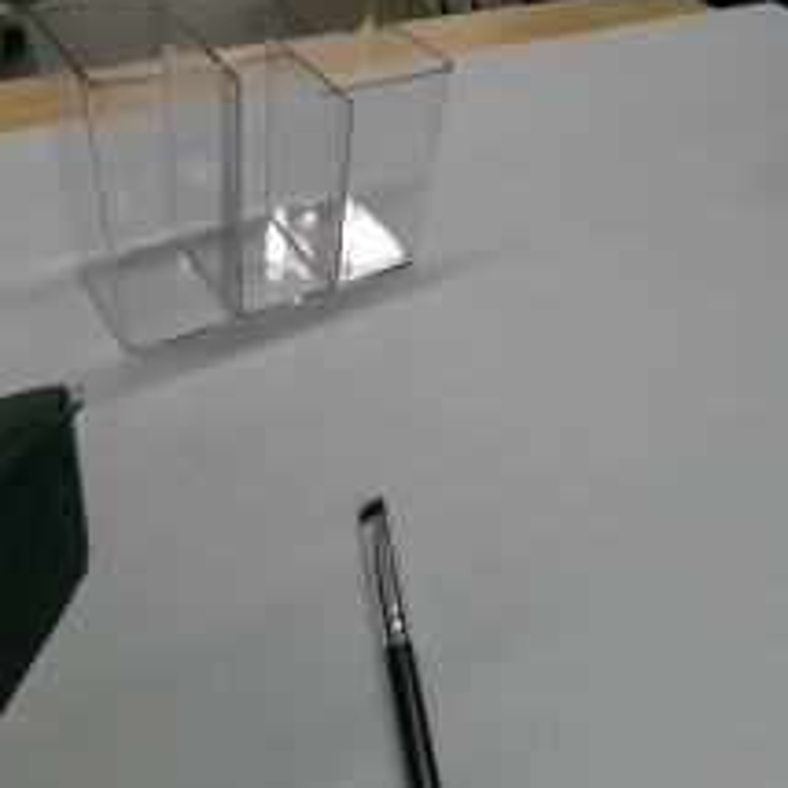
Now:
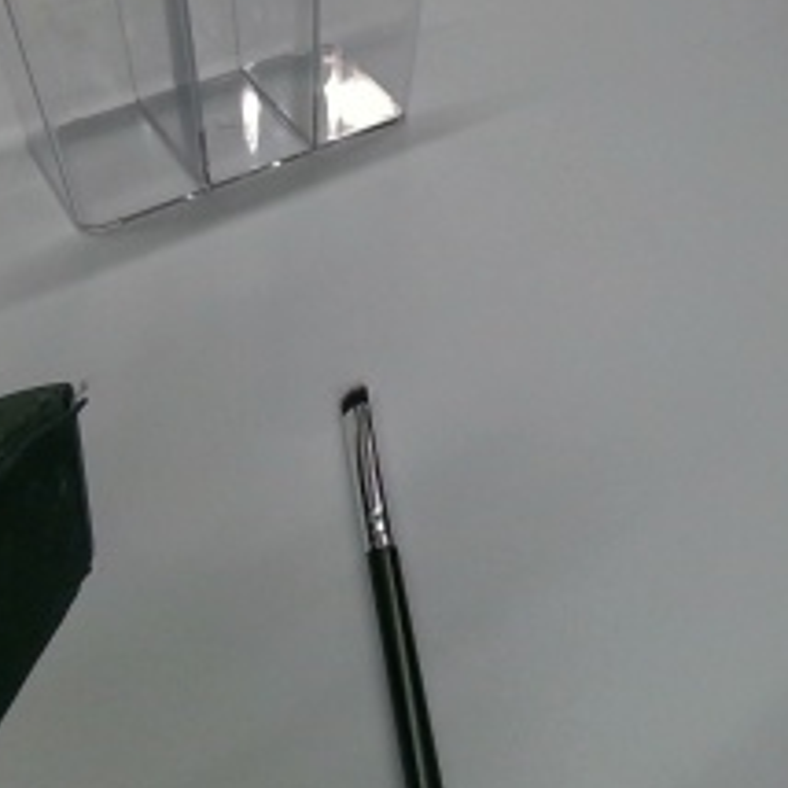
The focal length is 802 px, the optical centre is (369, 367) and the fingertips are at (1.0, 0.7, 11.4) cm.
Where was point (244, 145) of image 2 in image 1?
[268, 281]
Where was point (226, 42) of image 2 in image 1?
[257, 189]
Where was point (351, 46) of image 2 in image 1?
[365, 197]
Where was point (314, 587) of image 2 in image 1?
[333, 678]
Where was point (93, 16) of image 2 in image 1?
[149, 161]
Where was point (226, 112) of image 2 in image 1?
[255, 251]
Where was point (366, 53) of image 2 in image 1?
[379, 204]
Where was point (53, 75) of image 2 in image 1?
[119, 214]
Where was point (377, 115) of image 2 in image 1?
[384, 259]
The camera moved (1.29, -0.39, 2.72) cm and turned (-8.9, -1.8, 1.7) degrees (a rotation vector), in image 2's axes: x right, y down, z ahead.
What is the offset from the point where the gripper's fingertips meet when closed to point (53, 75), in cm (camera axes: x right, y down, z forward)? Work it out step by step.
Match in image 1: (119, 214)
Lens distortion: small
With the camera's turn undone = (119, 214) rotated by (8.9, 1.8, -1.7) degrees = (130, 90)
Shift in x = 130 - 53 = 77 px
Pixels from centre = 130 - 369 = -239 px
Depth = (focal length * move right - pixels from centre * move ahead) / shift = (802 * 1.29 - (-239) * 2.72) / 77 = (1034.58 - (-650.08)) / 77 = 1684.66 / 77 = 21.9 cm
Right of the camera = (x - centre x) * depth / focal length = (53 - 369) * 21.9 / 802 = -8.6 cm
Down from the camera = (y - centre y) * depth / focal length = (75 - 367) * 21.9 / 802 = -8.0 cm
From the fingertips = (right, down, depth) - fingertips = (-8.6, -8.0, 21.9) - (1.0, 0.7, 11.4) = (-9.6, -8.7, 10.5) cm
Between the fingers? no
